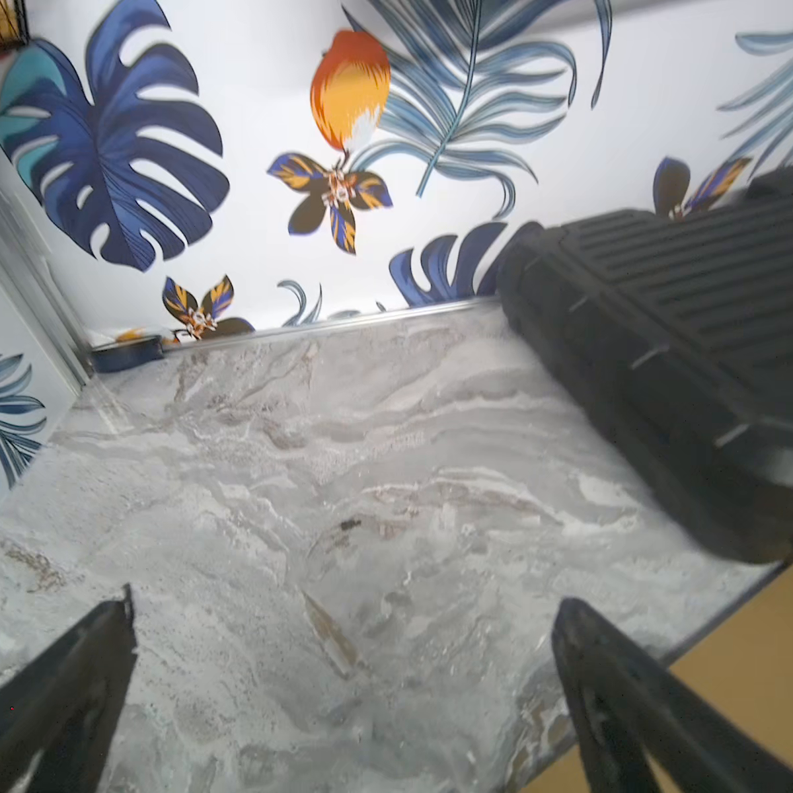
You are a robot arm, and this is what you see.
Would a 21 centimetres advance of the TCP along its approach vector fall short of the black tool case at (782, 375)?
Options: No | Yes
No
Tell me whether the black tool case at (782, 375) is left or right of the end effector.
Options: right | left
right
